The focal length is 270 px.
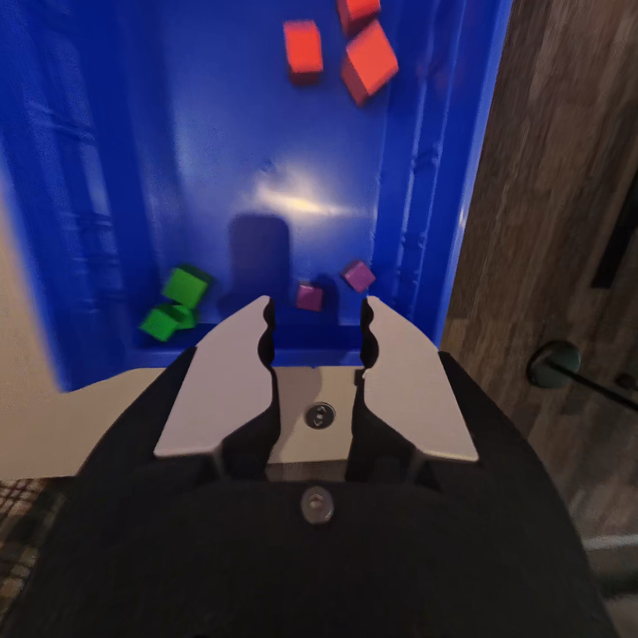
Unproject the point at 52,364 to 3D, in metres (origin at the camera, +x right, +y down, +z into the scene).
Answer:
(-0.139, 0.023, 0.140)

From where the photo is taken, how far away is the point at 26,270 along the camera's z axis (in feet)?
0.407

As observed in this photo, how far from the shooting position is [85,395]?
0.254 metres

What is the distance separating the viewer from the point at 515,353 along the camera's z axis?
3.939 ft

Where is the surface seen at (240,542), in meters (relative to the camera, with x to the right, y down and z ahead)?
(-0.013, 0.037, 0.044)

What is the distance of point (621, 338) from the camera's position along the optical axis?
48.72 inches

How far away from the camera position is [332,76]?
0.636ft

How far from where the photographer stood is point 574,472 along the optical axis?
1.494 m

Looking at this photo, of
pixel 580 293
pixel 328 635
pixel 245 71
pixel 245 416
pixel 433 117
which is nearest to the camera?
pixel 328 635

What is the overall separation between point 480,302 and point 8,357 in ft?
4.195

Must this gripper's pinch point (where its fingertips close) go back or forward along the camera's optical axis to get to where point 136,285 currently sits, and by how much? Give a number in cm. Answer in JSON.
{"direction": "forward", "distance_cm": 5.2}

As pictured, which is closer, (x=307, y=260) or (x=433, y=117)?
(x=433, y=117)

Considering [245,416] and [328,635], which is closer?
[328,635]

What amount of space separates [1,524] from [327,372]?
0.423 m

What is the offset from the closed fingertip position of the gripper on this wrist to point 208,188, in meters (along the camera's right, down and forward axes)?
(-0.086, -0.092, 0.065)

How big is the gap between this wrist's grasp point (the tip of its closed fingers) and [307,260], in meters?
0.102

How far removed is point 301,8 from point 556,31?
3.939 feet

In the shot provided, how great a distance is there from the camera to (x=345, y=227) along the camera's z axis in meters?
0.230

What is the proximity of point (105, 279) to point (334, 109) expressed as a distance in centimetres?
19.9

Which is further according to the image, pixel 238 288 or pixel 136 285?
pixel 238 288

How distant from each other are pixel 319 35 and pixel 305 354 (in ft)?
0.744

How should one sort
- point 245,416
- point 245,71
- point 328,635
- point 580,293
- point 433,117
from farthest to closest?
point 580,293 > point 245,71 > point 433,117 > point 245,416 > point 328,635

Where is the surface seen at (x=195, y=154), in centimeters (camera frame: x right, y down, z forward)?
(-9.3, -12.3, 20.0)

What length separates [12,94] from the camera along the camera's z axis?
0.371 ft

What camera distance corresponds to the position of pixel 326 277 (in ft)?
0.797

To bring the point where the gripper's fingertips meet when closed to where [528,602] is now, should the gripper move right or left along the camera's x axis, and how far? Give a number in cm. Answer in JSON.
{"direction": "right", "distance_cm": 3.1}

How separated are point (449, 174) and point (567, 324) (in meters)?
1.462
